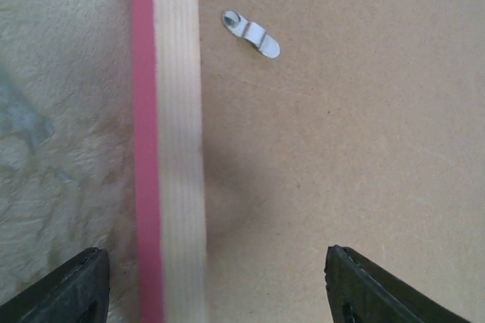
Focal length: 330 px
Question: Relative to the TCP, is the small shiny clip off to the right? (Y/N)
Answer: Y.

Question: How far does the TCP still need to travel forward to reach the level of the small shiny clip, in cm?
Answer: 6.2 cm.

